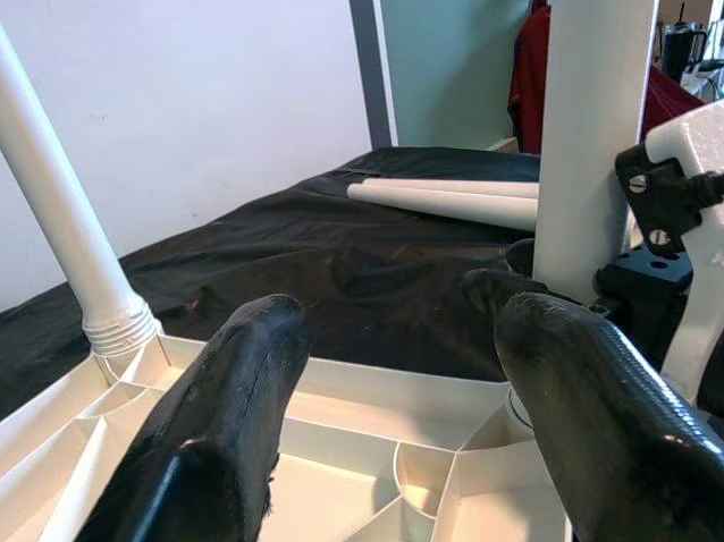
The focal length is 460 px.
How much distance separates the camera from point (612, 369)? Measure in centimeters.
about 6.5cm

How much distance separates the camera from point (615, 239)? Measure in centimeters.
about 19.5cm

How much distance separates the camera from point (229, 395)? Measure in centimeters.
about 6.4cm

How much distance separates the camera from point (382, 197)? Measure in centimeters.
about 64.3cm

How much distance separates the camera from point (81, 401)? Measure in centimeters.
about 32.4cm

How much distance separates the camera from point (343, 435)? Measure in centimeters.
about 23.9cm

Estimate the camera's range to point (436, 310). Measure in centimeters.
about 37.8cm

What distance is there between point (229, 395) and point (382, 197)? Measure in centimeters.
about 59.3cm

